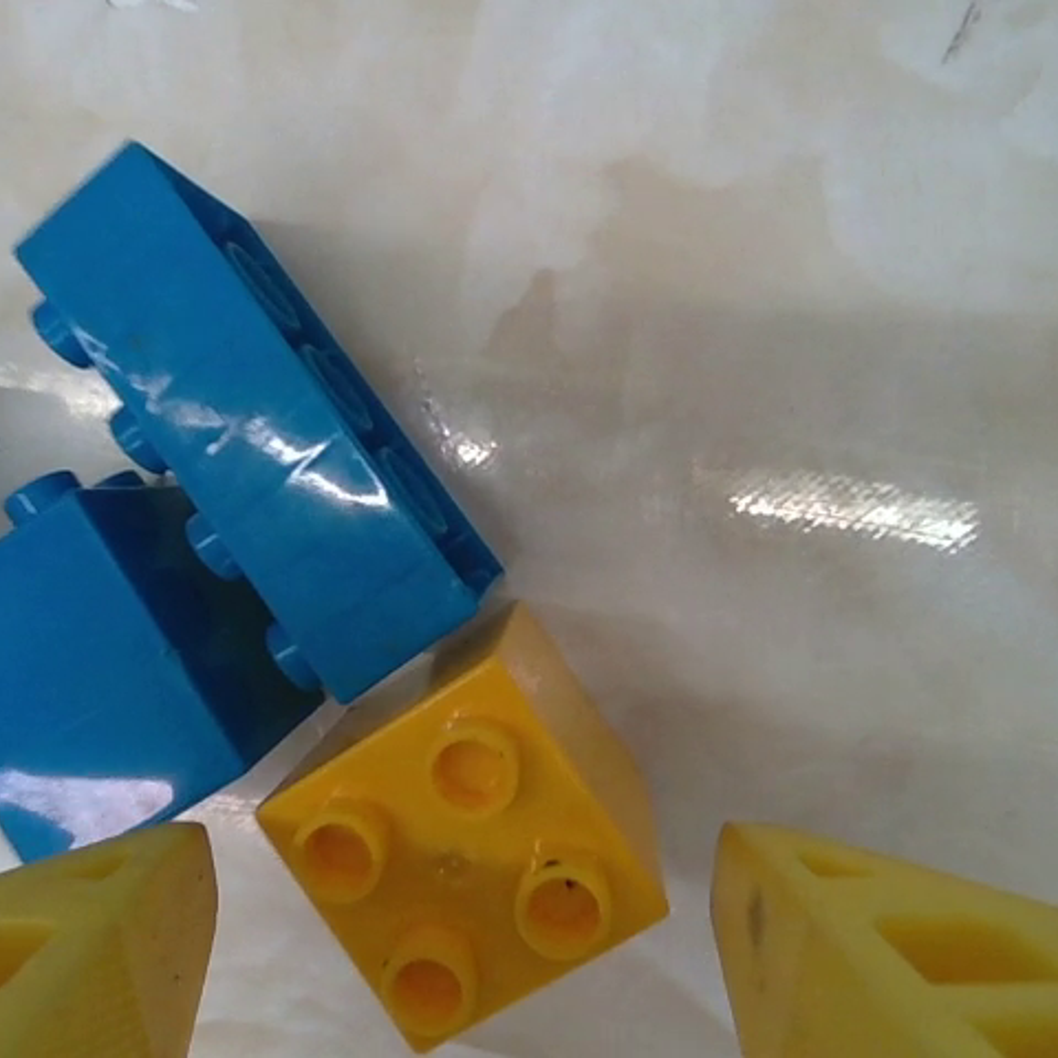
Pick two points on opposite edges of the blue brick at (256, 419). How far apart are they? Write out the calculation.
Actual size: about 6.3 cm
Endpoints: (77, 193), (432, 642)
Apparent size = sqrt((432 - 77)^2 + (642 - 193)^2) = 572 px
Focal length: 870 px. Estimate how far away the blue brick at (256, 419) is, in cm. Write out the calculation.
Depth = focal length * actual size / apparent size = 870 * 6.3 / 572 = 9.6 cm
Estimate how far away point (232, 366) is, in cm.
9.4
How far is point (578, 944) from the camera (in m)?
0.083
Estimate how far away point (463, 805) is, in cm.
8.3
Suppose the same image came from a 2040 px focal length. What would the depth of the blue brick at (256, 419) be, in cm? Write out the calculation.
Depth = focal length * actual size / apparent size = 2040 * 6.3 / 572 = 22.5 cm
